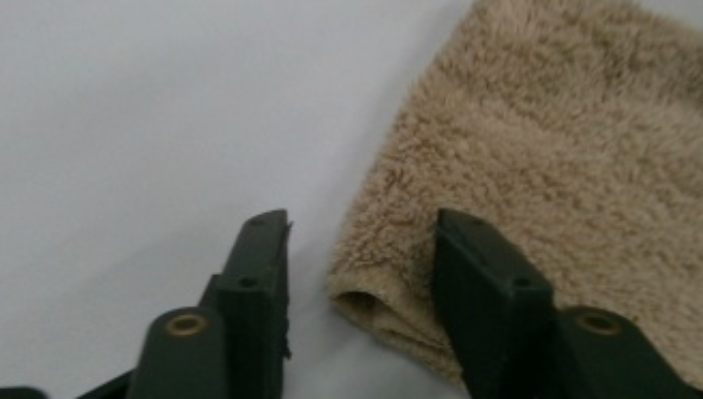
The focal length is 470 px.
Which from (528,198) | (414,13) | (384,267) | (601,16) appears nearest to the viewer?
(384,267)

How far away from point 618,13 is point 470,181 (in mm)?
76

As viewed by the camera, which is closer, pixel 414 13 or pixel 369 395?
pixel 369 395

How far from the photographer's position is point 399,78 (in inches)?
6.40

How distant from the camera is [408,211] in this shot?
102 mm

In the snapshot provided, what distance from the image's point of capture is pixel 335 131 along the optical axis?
14.8 centimetres

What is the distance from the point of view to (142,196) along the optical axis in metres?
0.126

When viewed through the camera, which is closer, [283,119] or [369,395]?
[369,395]

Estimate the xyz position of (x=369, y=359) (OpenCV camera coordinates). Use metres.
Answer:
(0.004, 0.041, 0.117)

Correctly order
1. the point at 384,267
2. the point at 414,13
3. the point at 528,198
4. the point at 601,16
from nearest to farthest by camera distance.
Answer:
the point at 384,267 < the point at 528,198 < the point at 601,16 < the point at 414,13

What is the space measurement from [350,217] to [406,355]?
43 mm

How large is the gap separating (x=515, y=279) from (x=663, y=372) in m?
0.021

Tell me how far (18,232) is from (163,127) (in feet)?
0.160

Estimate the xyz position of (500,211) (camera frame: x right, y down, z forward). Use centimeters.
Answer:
(3.4, 0.3, 11.1)

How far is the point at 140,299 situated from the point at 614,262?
0.371 feet

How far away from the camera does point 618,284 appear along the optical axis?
0.106 meters

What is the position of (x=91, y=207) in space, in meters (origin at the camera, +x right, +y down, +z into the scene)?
(-0.071, 0.002, 0.122)

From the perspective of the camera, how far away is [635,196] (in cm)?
12.2

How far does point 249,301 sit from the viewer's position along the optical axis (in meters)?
0.070

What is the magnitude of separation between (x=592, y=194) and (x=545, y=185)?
0.039 ft

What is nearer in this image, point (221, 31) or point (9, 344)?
point (9, 344)

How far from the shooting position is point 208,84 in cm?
14.7

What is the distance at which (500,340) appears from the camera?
7.2 cm
